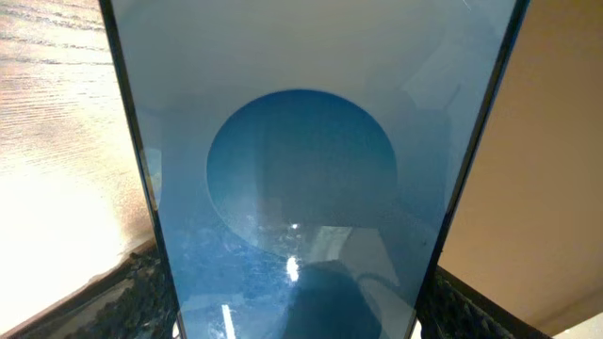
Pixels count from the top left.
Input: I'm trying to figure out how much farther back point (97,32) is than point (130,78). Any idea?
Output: 9.8 cm
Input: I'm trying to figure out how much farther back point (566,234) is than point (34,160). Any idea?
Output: 51.7 cm
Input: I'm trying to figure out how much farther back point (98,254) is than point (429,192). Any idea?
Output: 25.1 cm
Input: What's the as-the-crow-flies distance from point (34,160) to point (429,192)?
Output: 22.6 cm
